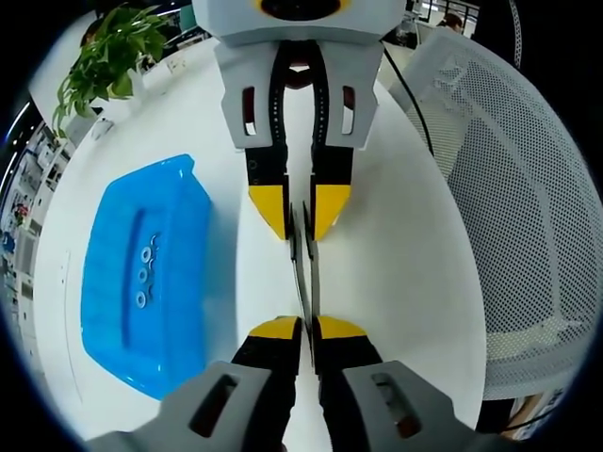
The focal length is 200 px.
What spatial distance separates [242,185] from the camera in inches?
6.79

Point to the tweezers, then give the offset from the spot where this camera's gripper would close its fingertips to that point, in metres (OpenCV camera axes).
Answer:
(310, 273), offset (0.000, -0.025, 0.021)

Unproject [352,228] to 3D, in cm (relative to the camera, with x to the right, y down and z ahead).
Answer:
(3.7, 0.2, 14.9)

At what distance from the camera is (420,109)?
8.60 inches

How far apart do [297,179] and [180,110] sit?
0.936 feet

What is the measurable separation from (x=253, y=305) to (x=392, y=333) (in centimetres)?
10.0

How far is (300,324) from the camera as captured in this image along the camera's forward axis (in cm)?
10.4

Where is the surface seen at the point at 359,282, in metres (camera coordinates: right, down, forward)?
(0.038, 0.039, 0.132)

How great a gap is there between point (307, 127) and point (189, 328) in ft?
0.718

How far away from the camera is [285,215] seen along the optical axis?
122mm

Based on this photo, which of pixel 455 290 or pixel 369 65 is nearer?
pixel 369 65

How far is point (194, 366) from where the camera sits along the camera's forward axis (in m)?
0.092

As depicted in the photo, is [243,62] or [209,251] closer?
[243,62]

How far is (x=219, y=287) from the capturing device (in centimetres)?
13.4

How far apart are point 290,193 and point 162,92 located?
1.719ft

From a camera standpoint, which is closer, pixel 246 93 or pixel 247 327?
pixel 246 93

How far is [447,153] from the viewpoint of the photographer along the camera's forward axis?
20.2cm

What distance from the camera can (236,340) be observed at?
0.117 metres
